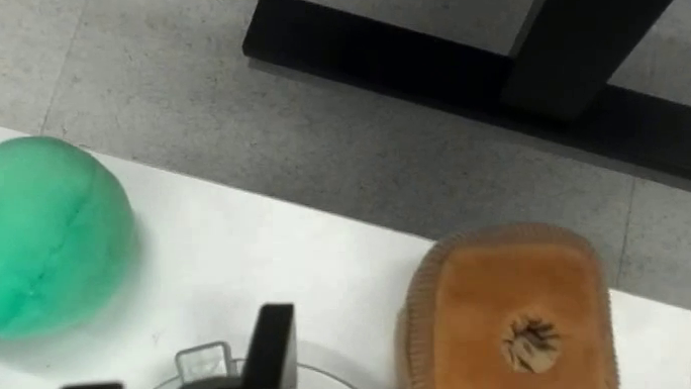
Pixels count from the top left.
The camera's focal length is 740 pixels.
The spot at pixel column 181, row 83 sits 32.8 inches from the camera.
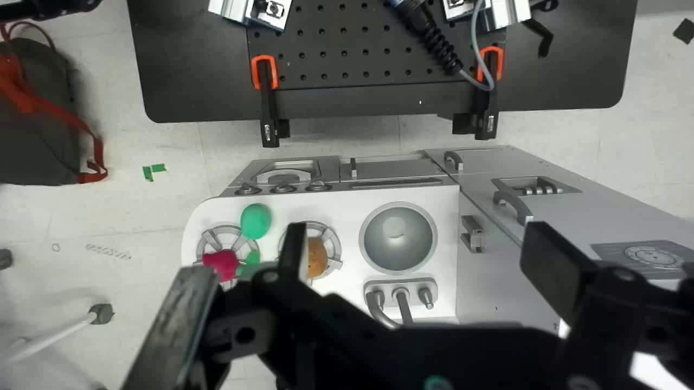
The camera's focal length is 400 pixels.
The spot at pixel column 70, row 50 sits 45.7 inches from the camera.
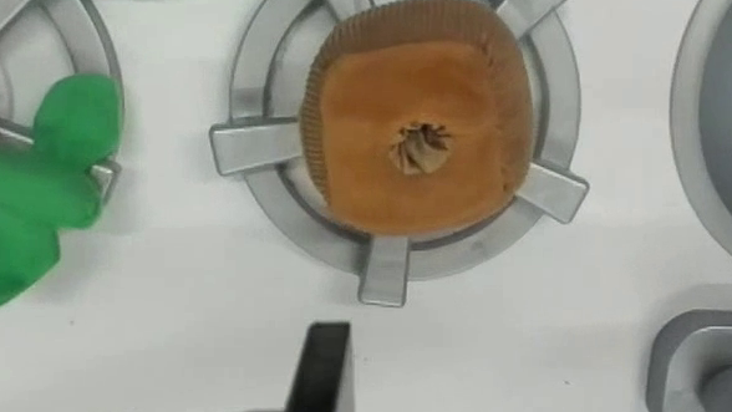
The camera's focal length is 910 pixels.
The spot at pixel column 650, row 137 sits 14.0 inches from the camera.
